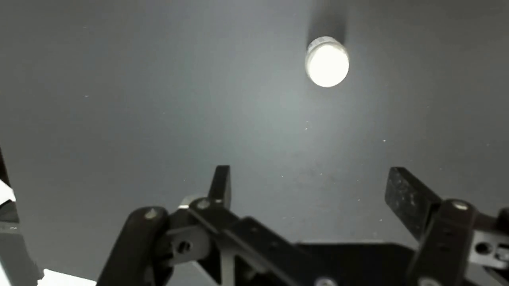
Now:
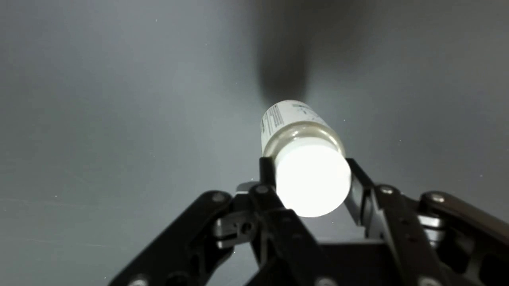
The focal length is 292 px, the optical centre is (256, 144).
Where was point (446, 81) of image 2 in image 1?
[474, 64]
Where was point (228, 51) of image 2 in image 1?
[310, 19]
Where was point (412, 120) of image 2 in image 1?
[440, 91]
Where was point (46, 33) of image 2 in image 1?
out of view
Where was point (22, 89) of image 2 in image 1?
[159, 30]
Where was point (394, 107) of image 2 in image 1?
[428, 79]
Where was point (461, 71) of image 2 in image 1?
[487, 57]
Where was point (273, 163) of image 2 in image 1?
moved
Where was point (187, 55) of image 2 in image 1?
[279, 19]
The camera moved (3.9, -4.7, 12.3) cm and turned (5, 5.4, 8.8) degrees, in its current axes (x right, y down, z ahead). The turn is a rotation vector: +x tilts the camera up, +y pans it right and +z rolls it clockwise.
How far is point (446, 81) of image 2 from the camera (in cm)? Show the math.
Same point in image 1: (474, 64)
Lens distortion: small
Without the rotation = (474, 64) rotated by (-5, -5.4, -8.8) degrees = (418, 67)
Shift in x = 418 − 446 = -28 px
Pixels from centre = 418 − 256 = 162 px
Depth = (focal length × move right − pixels from centre × move ahead) ÷ shift = (292 × 3.9 − 162 × 12.3) ÷ (-28) = (1138.8 − 1992.6) ÷ (-28) = -853.8 ÷ (-28) = 30.5 cm
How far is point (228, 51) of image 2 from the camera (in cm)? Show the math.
Same point in image 1: (310, 19)
Lens distortion: small
Without the rotation = (310, 19) rotated by (-5, -5.4, -8.8) degrees = (264, 45)
Shift in x = 264 − 228 = 36 px
Pixels from centre = 264 − 256 = 8 px
Depth = (focal length × move right − pixels from centre × move ahead) ÷ shift = (292 × 3.9 − 8 × 12.3) ÷ 36 = (1138.8 − 98.4) ÷ 36 = 1040.4 ÷ 36 = 28.9 cm
